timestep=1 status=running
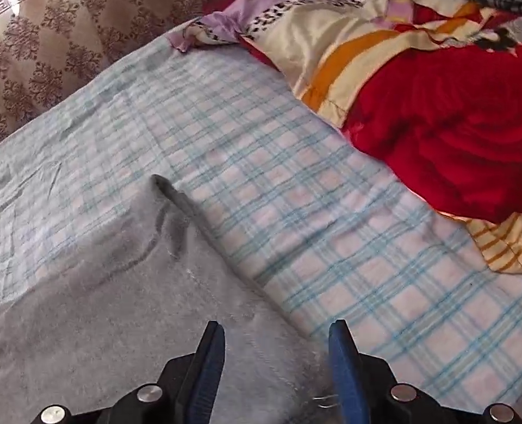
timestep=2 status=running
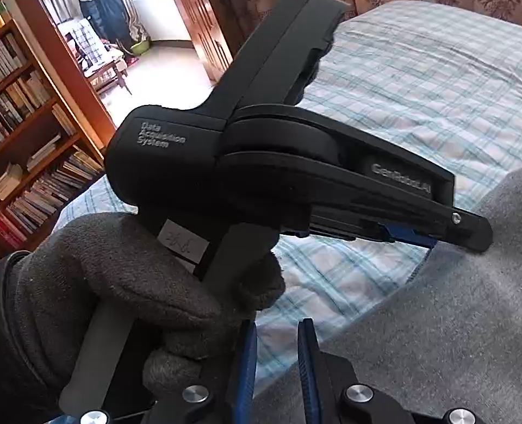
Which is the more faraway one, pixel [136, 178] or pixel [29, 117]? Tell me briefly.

Pixel [29, 117] is farther.

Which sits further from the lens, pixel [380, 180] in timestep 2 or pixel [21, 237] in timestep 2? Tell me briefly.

Pixel [21, 237] in timestep 2 is further.

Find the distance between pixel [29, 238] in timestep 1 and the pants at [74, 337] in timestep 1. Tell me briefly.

Straight line: 197 millimetres.

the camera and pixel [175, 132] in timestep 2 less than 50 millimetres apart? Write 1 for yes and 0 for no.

0

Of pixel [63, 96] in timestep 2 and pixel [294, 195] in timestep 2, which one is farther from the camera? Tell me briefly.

Pixel [63, 96] in timestep 2 is the more distant one.

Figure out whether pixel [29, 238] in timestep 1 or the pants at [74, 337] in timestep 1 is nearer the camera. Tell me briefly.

That would be the pants at [74, 337] in timestep 1.

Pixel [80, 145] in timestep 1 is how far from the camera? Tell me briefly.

Somewhere near 450 millimetres.

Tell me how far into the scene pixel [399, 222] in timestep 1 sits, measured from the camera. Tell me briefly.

Its depth is about 230 millimetres.

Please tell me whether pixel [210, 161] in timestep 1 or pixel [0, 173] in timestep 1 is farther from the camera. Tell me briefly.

Pixel [0, 173] in timestep 1 is the more distant one.

